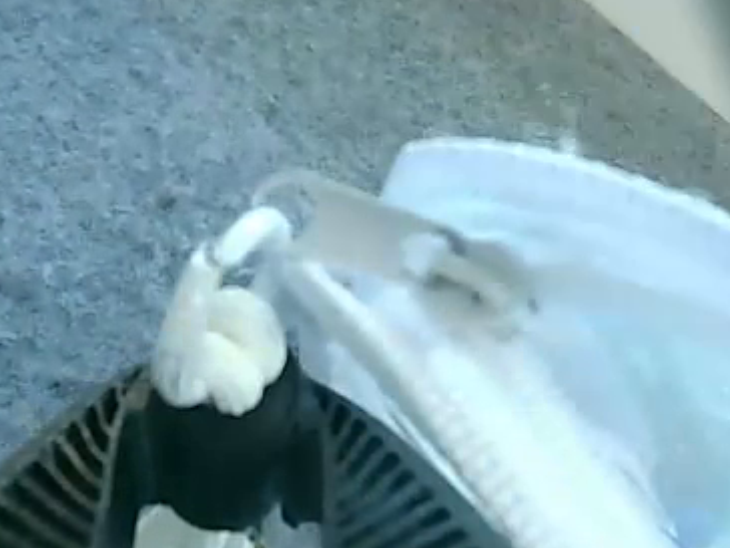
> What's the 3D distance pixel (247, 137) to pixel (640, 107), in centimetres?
I'd say 21.7 centimetres.
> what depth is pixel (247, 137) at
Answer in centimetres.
About 32.4 centimetres from the camera.
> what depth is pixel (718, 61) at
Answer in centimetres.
Close to 46.2 centimetres.
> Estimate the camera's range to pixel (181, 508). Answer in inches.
That's 4.5 inches.
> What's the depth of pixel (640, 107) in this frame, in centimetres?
That's 44.8 centimetres.
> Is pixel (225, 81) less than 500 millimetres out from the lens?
yes
